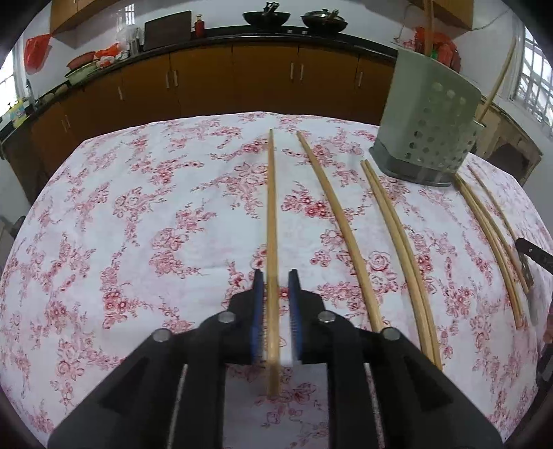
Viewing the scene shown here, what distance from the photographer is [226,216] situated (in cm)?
16.2

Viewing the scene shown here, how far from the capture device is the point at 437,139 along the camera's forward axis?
0.543 ft

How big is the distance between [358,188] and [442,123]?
123mm

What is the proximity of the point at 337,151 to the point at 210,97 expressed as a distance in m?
1.225

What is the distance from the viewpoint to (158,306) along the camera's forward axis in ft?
0.370

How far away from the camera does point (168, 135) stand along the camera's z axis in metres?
0.248

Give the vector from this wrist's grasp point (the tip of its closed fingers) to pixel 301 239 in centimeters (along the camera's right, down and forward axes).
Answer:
(1.9, -2.4, 2.3)

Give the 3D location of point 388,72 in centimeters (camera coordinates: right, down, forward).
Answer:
(73.3, -99.9, 96.4)

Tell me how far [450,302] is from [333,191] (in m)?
0.145

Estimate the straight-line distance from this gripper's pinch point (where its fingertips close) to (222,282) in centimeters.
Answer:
3.4

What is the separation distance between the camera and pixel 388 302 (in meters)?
0.123

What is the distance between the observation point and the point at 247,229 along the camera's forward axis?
15.6cm

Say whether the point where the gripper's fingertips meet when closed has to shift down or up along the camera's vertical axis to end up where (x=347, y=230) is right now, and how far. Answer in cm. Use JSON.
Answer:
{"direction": "up", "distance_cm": 3.1}

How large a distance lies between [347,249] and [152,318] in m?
0.142

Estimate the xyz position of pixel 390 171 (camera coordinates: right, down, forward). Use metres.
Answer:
(0.131, -0.062, 0.214)

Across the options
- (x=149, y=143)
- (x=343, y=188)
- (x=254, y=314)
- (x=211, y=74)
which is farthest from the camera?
(x=211, y=74)

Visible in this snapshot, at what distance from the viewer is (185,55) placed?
849mm

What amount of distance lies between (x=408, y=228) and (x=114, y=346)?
247mm

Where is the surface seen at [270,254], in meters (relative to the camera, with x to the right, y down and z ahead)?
(-0.004, 0.019, 0.143)

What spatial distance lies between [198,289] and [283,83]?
1.312 meters

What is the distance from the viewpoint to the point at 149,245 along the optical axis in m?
0.141

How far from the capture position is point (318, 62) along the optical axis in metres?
0.963

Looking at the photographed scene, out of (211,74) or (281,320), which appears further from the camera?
(211,74)

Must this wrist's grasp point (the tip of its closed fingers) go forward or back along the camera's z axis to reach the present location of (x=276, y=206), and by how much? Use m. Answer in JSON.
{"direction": "forward", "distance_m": 0.042}

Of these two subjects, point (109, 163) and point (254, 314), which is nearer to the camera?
point (254, 314)

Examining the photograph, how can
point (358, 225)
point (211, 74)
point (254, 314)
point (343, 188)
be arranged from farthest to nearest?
1. point (211, 74)
2. point (343, 188)
3. point (358, 225)
4. point (254, 314)

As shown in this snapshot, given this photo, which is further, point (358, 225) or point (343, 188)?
point (343, 188)
